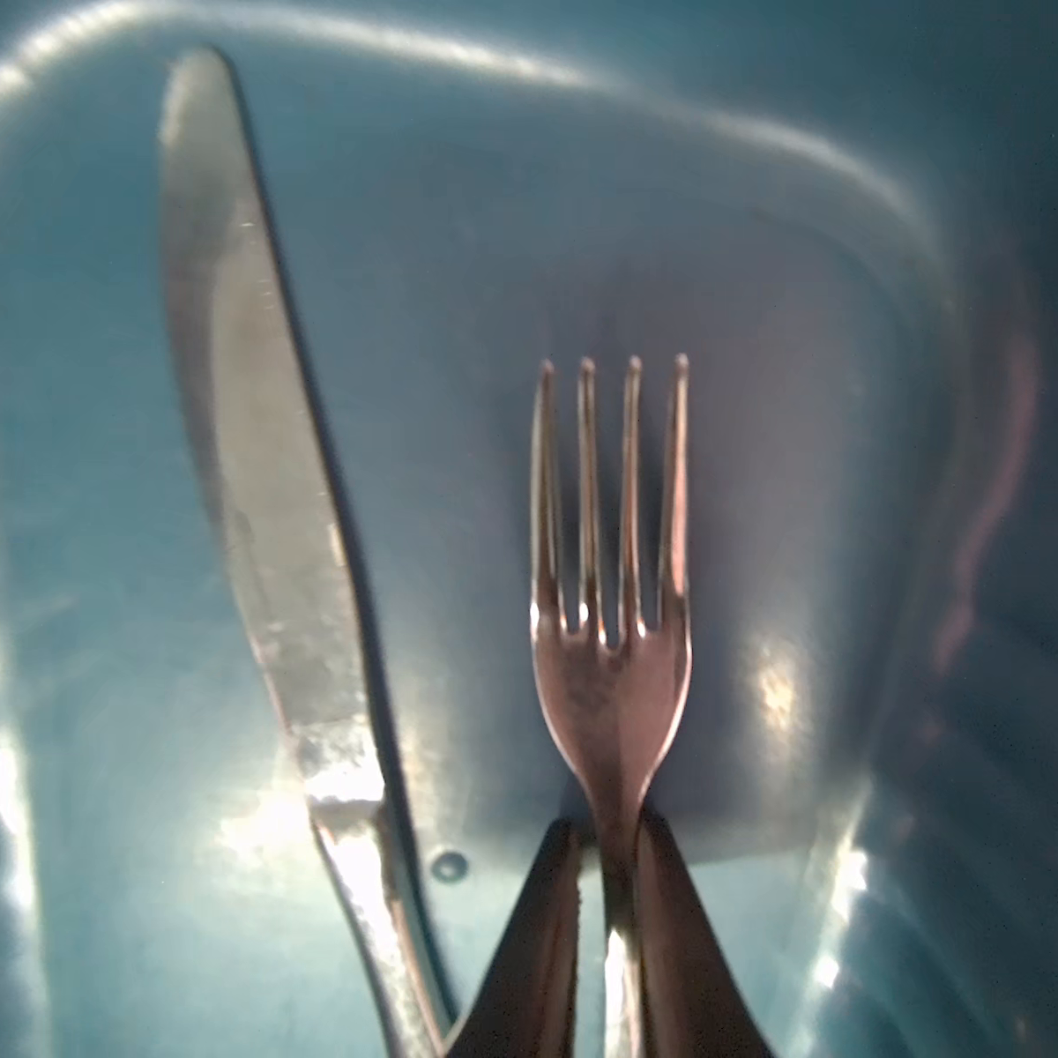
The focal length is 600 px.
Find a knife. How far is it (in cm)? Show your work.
Location: (255, 438)
Edge pixels: (227, 576), (345, 547)
Apparent span = sqrt((345 - 227)^2 + (576 - 547)^2) = 122 px
True span: about 1.8 cm
Distance = focal length * true span / apparent span = 600 * 1.8 / 122 = 8.9 cm
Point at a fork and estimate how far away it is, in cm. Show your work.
Location: (613, 685)
Edge pixels: (542, 708), (681, 707)
Apparent span = sqrt((681 - 542)^2 + (708 - 707)^2) = 139 px
True span: about 2.0 cm
Distance = focal length * true span / apparent span = 600 * 2.0 / 139 = 8.6 cm
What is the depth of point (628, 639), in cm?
8.5
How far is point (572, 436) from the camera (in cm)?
8.0
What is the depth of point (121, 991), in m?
0.103
